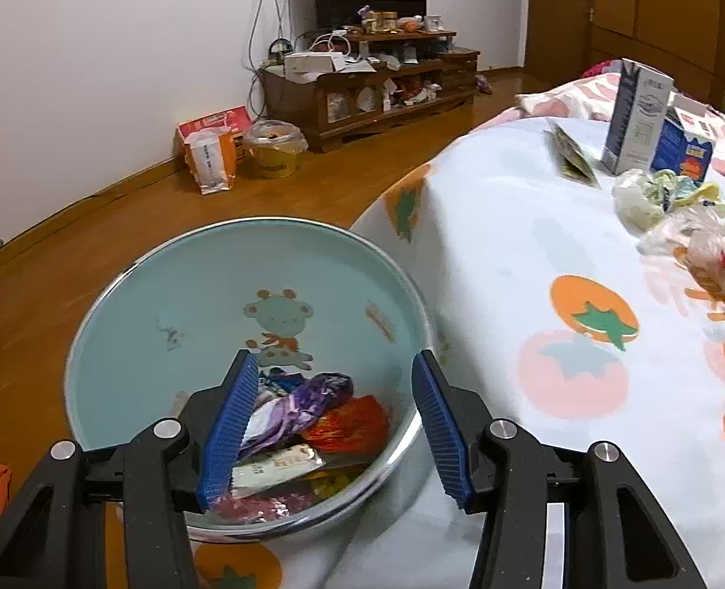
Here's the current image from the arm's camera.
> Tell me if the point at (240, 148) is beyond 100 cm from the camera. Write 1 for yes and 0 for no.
1
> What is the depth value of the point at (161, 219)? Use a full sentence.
From where the picture was taken, the point at (161, 219) is about 134.2 cm away.
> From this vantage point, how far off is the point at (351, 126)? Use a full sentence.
The distance from the camera to the point at (351, 126) is 169.9 cm.
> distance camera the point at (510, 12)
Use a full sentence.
The z-distance from the camera to the point at (510, 12) is 281.2 cm.
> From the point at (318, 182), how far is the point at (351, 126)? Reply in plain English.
Straight-line distance, the point at (318, 182) to the point at (351, 126): 42.9 cm.
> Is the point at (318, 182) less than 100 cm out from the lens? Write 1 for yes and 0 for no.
0
